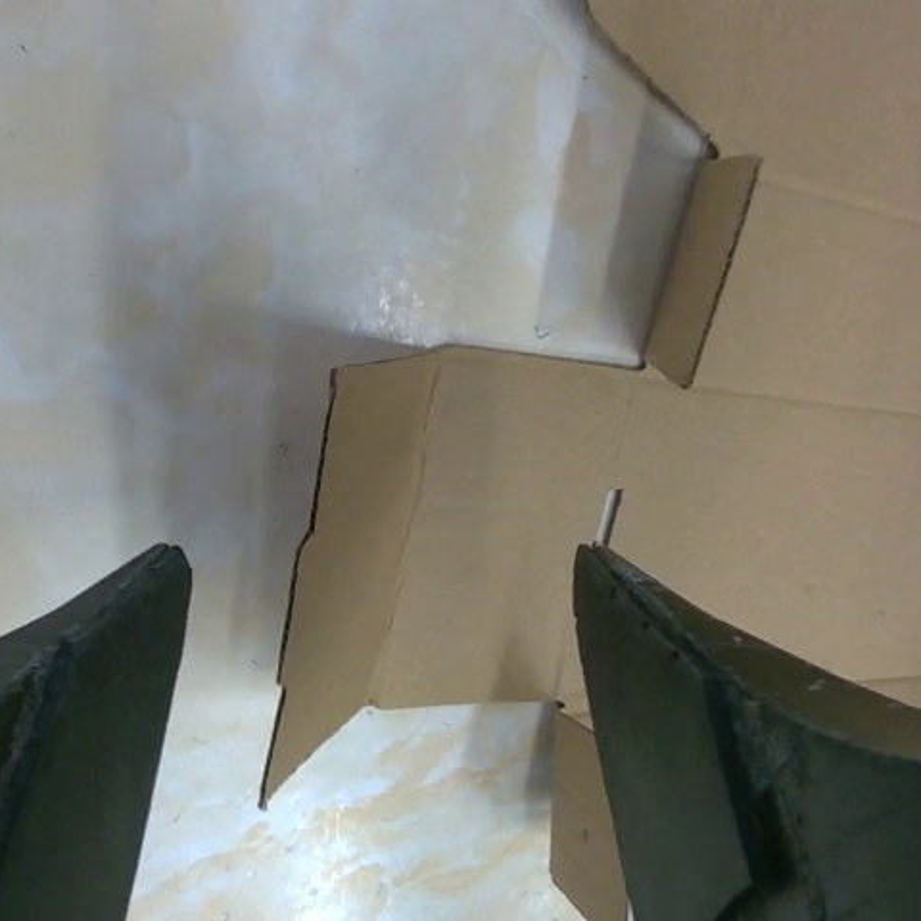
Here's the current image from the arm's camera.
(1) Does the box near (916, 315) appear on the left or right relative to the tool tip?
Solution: right
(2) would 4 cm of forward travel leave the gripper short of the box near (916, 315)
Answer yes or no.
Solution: yes
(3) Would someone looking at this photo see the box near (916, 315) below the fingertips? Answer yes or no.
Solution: no
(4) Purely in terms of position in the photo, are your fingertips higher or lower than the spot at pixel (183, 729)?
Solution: higher
